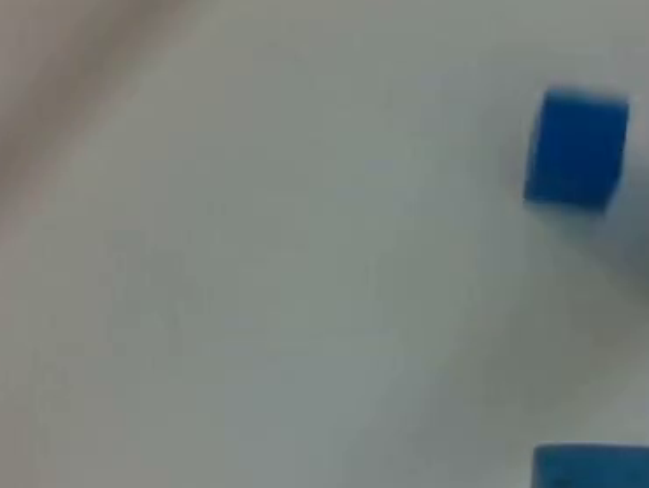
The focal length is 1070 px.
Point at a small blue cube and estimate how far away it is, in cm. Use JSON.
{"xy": [577, 151], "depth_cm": 36.1}
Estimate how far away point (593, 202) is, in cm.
37.9
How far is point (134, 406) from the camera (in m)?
0.377
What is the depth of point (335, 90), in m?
0.397
